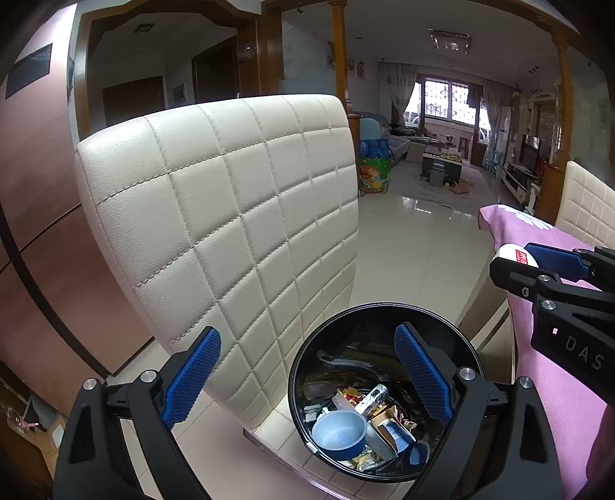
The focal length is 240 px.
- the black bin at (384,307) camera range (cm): 29
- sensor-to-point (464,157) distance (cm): 425
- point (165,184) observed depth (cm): 15
